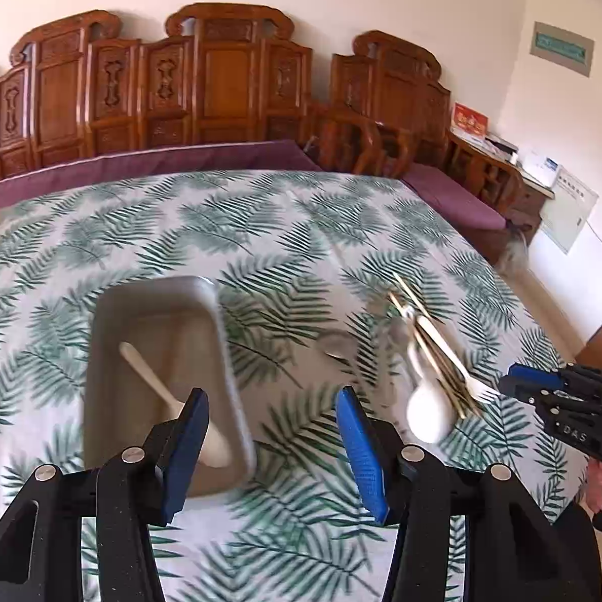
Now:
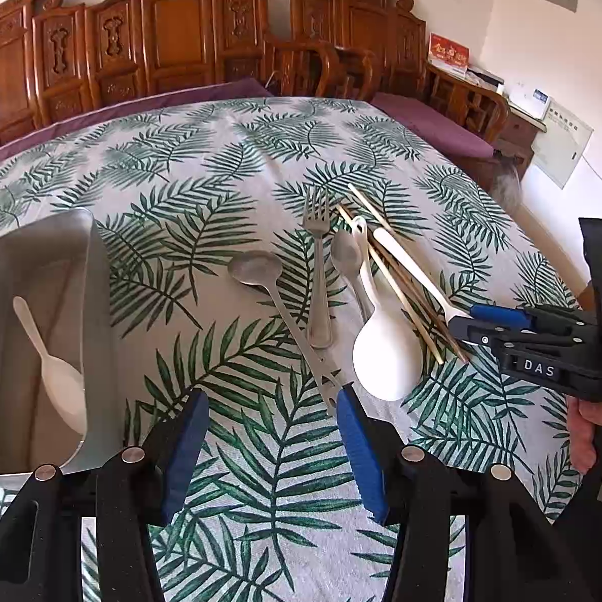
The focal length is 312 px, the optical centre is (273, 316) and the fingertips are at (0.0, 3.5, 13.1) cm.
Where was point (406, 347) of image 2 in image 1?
[442, 406]
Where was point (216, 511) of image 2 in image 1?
[319, 519]
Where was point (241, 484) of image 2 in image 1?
[337, 499]
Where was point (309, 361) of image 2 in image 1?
[379, 415]
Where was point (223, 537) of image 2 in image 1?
[325, 538]
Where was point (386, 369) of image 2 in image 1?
[430, 421]
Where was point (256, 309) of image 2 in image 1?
[339, 376]
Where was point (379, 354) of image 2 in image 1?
[426, 411]
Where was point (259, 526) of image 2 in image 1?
[350, 528]
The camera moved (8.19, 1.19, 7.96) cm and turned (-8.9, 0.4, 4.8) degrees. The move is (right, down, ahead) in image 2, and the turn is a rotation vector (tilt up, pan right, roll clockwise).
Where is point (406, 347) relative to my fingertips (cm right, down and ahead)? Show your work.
In image 1: (442, 406)
Lens distortion: too large to triangulate
Estimated depth ≈ 20.0 cm
Right of the camera ≈ 9.1 cm
Down from the camera ≈ 2.1 cm
Offset = (right, down, depth) - fingertips = (9.1, 2.1, 20.0) - (0.0, 3.5, 13.1) = (9.1, -1.4, 6.9) cm
Between the fingers? no
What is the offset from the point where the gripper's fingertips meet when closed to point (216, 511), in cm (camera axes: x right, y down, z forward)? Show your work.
In image 1: (319, 519)
Lens distortion: too large to triangulate
Estimated depth ≈ 15.4 cm
Right of the camera ≈ -3.4 cm
Down from the camera ≈ 11.3 cm
Offset = (right, down, depth) - fingertips = (-3.4, 11.3, 15.4) - (0.0, 3.5, 13.1) = (-3.4, 7.8, 2.3) cm
Between the fingers? no
